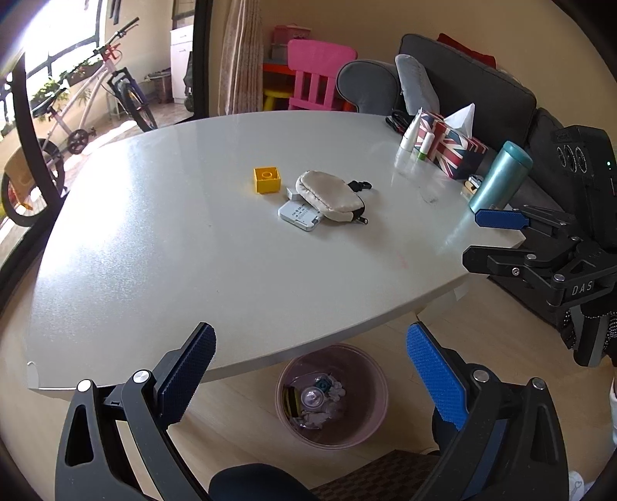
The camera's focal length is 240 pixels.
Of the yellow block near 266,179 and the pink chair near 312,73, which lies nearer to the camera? yellow block
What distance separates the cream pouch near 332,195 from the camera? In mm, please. 278
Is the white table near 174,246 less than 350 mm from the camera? yes
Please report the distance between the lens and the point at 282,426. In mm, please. 496
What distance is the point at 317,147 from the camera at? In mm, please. 407
